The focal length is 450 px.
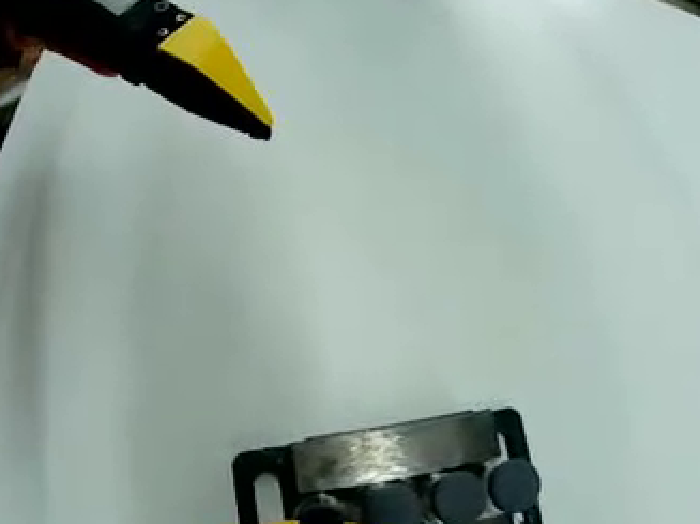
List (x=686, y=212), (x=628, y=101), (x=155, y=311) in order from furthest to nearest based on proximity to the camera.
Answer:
(x=628, y=101) → (x=686, y=212) → (x=155, y=311)

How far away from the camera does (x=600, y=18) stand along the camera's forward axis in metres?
0.427

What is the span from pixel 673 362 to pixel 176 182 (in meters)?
0.331

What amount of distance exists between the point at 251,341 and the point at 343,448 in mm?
83

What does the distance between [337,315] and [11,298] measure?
200mm

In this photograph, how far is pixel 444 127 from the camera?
30.1cm

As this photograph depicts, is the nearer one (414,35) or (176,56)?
(176,56)

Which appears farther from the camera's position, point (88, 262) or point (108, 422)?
point (88, 262)

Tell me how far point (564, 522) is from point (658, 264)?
0.601 ft

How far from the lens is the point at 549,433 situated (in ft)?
0.676

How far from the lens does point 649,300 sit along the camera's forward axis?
0.248 metres

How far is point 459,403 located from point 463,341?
0.107ft

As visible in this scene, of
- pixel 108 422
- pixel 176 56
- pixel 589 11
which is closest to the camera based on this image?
pixel 176 56

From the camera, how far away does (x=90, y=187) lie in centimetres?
26.3

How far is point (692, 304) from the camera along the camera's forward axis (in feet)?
0.817

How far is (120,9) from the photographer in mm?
124

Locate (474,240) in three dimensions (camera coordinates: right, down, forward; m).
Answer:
(0.072, -0.013, 0.257)

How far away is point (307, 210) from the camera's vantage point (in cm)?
26.0

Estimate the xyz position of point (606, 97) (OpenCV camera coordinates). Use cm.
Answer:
(23.1, -15.1, 34.3)

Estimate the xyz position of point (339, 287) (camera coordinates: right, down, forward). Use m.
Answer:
(-0.006, 0.013, 0.237)

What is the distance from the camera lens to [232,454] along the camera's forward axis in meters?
0.193

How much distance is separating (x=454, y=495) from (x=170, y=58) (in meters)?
0.172

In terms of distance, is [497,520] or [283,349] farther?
[283,349]
